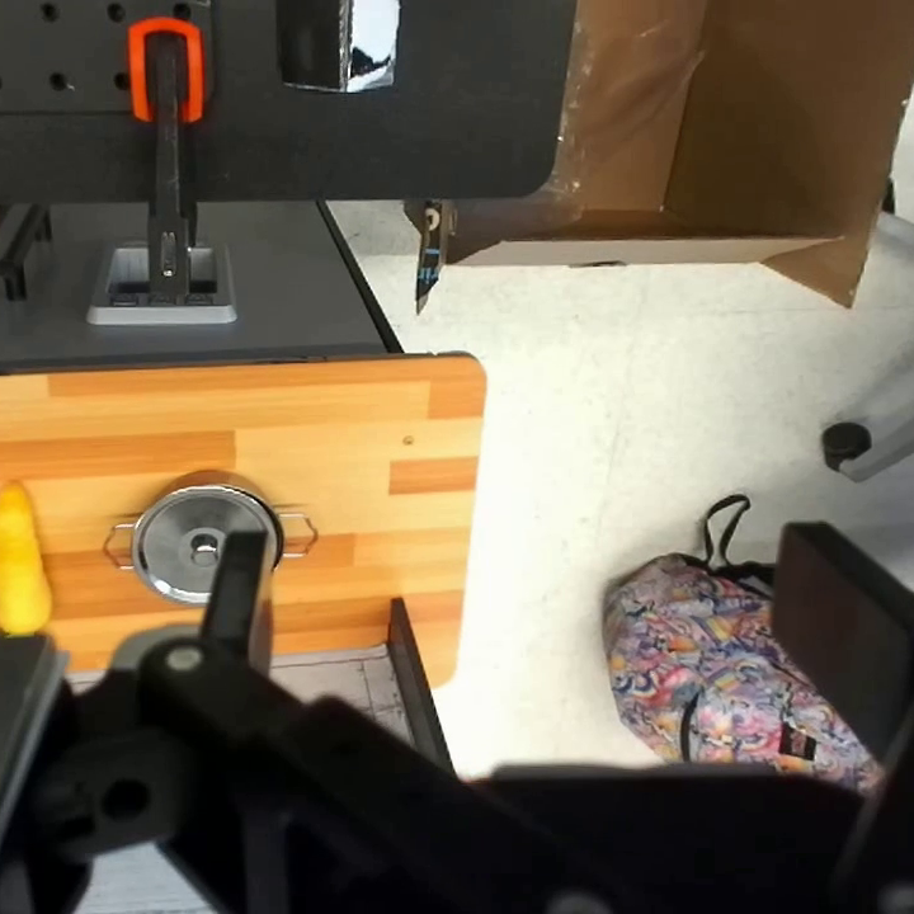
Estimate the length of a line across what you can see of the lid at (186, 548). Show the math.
Physical span ≈ 10.3 cm
Edge pixels: (136, 574), (270, 506)
Apparent span = √((270 - 136)² + (574 - 506)²) = 150 px
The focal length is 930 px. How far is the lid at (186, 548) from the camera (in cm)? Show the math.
Depth = focal length · physical span / apparent span = 930 · 10.3 / 150 = 63.9 cm
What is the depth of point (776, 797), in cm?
9.1
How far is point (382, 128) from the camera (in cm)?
39.7
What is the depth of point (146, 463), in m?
0.626
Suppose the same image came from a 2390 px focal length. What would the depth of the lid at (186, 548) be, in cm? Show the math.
Depth = focal length · physical span / apparent span = 2390 · 10.3 / 150 = 164.1 cm
